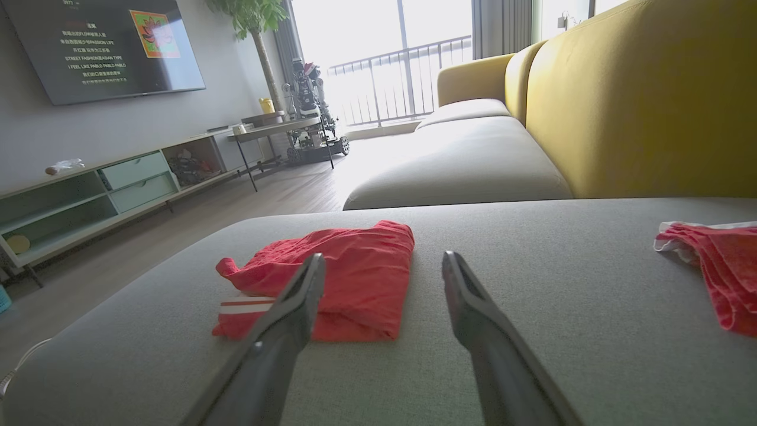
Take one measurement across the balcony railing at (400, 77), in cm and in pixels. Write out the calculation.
Actual span ~ 78.8 cm
Opposite edges: (395, 51), (410, 118)
Apparent span = sqrt((410 - 395)**2 + (118 - 51)**2) = 69 px
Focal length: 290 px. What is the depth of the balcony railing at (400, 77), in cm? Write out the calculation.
Depth = focal length * actual span / apparent span = 290 * 78.8 / 69 = 331.2 cm
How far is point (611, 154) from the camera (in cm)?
52.2
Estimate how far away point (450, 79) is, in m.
2.511
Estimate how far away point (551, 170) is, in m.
0.694
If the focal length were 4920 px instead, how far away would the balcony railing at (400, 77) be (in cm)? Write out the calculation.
Depth = focal length * actual span / apparent span = 4920 * 78.8 / 69 = 5618.8 cm
